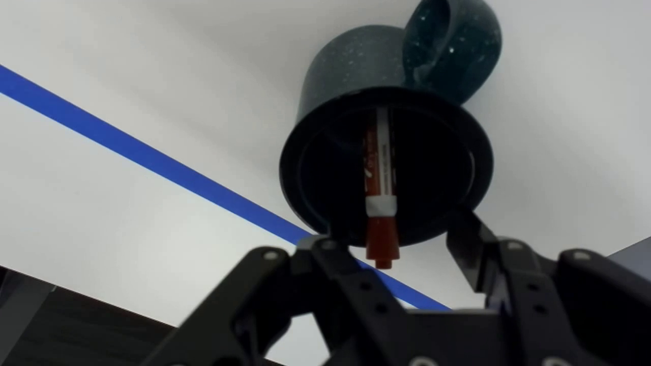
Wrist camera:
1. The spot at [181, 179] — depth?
In camera coordinates, the spot at [181, 179] has a depth of 31.4 centimetres.
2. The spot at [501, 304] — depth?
In camera coordinates, the spot at [501, 304] has a depth of 9.9 centimetres.
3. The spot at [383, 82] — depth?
In camera coordinates, the spot at [383, 82] has a depth of 15.2 centimetres.
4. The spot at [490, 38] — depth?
In camera coordinates, the spot at [490, 38] has a depth of 15.1 centimetres.
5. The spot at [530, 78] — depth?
In camera coordinates, the spot at [530, 78] has a depth of 24.1 centimetres.
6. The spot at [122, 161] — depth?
In camera coordinates, the spot at [122, 161] has a depth of 30.3 centimetres.
